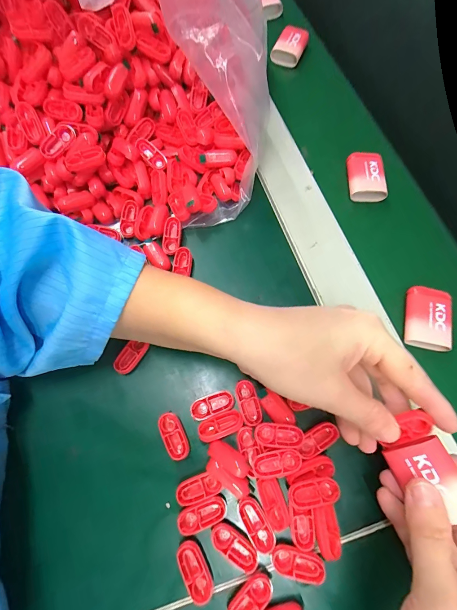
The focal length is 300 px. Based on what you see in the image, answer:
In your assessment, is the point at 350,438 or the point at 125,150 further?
the point at 125,150

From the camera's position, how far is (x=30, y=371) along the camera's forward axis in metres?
0.221

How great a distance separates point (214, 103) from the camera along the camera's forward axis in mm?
293

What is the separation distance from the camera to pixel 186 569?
0.653 ft

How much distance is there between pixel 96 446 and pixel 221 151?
27.8 cm

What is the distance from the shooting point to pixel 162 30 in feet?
0.906

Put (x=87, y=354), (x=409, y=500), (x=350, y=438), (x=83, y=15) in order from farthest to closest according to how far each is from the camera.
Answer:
(x=83, y=15)
(x=87, y=354)
(x=350, y=438)
(x=409, y=500)

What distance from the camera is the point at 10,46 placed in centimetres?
27.8

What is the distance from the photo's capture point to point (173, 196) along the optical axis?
295 mm

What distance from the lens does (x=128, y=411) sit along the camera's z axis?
24.3cm

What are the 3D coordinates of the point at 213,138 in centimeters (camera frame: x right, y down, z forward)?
(-1.4, -15.7, 28.6)

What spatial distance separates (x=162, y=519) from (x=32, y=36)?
0.412 meters

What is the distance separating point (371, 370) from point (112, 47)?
1.119 ft

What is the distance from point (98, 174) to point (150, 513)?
0.294 m

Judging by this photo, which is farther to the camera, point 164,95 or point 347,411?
point 164,95

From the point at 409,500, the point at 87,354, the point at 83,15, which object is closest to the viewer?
the point at 409,500

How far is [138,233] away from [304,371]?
199 millimetres

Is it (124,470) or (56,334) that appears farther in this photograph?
(124,470)

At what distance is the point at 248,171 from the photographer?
0.913ft

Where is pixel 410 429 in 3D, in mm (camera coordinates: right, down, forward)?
(110, 75, 182)

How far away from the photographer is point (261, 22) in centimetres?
28.6

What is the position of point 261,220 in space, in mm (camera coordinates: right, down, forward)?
(34, -86, 309)
